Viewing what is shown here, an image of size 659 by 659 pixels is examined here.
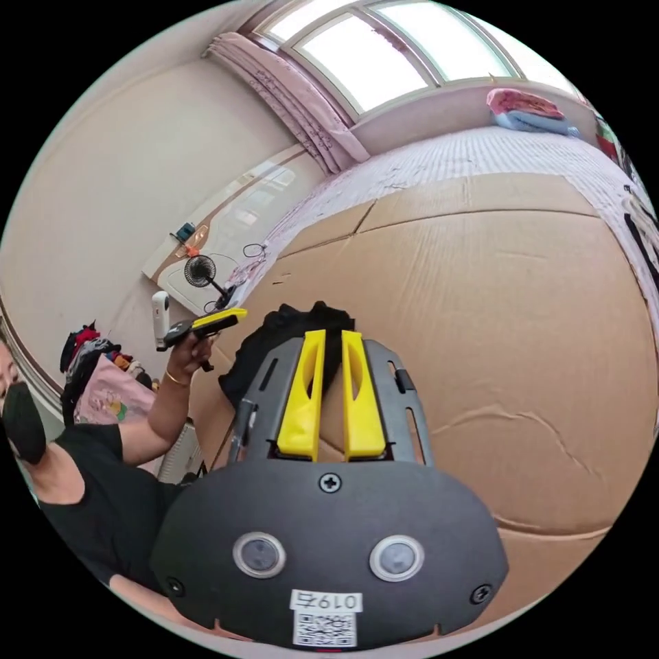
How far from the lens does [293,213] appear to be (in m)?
1.443

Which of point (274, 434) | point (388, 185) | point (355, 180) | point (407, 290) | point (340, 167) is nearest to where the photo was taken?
point (274, 434)

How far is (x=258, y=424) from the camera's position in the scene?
0.063 m

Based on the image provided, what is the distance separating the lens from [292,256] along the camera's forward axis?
2.472ft

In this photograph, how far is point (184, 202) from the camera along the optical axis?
40.17 inches

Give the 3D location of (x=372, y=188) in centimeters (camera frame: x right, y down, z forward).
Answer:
(20.8, -75.3, 82.6)

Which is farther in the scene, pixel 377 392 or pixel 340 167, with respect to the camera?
pixel 340 167

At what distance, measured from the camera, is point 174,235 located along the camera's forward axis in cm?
98.5

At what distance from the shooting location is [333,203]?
101.6 centimetres

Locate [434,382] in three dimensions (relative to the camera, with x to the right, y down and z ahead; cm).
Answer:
(11.1, 5.3, 18.7)

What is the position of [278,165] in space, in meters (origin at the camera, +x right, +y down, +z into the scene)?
(-0.530, -1.645, 1.415)

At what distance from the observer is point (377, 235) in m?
0.442

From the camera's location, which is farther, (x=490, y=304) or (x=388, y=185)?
(x=388, y=185)

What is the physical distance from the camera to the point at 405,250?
0.344m

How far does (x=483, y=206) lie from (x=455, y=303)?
11.37 inches

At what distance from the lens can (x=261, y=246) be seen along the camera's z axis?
1.298 m

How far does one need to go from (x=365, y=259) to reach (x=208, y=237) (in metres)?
1.345

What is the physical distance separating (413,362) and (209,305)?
139.8cm

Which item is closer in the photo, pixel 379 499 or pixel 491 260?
pixel 379 499

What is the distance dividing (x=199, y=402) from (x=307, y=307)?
502mm

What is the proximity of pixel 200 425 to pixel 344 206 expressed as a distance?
1096 mm

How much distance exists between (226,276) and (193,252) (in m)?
0.308

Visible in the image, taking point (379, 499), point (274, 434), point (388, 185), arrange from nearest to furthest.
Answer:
point (379, 499)
point (274, 434)
point (388, 185)
